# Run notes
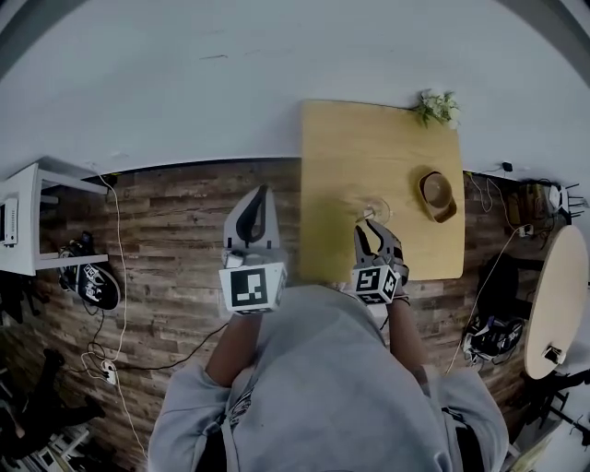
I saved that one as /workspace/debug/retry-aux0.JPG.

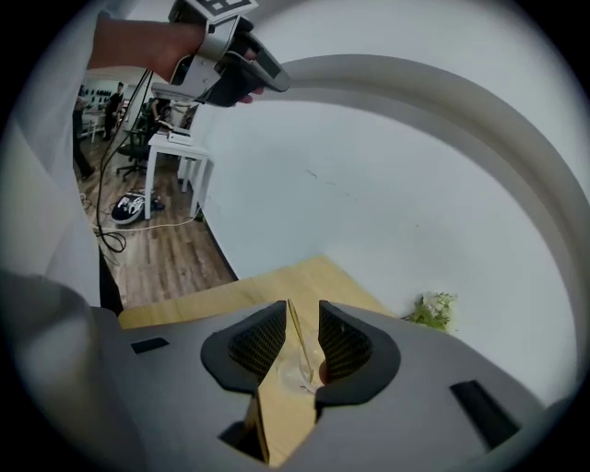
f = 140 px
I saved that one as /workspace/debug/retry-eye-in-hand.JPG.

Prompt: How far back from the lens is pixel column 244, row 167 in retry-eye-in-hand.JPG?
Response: 32.9 in

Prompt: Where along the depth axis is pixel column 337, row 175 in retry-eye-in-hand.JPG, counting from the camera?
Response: 19.8 in

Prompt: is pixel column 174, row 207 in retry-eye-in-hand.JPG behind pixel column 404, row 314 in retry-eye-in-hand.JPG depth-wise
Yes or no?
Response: Yes

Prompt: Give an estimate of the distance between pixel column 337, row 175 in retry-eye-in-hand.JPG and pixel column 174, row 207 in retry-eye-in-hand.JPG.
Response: 60.5 in

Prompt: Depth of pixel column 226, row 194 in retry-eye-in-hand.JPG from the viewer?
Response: 38.6 in

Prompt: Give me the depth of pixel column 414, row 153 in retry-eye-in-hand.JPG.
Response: 13.2 in

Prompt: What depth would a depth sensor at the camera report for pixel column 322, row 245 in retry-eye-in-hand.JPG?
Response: 22.0 in

